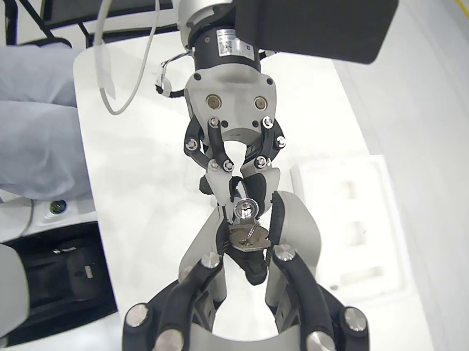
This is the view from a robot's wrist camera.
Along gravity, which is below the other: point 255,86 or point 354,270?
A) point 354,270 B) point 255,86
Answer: A)
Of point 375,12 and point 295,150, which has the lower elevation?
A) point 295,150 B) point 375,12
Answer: A)
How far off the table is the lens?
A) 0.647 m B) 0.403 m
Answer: B)
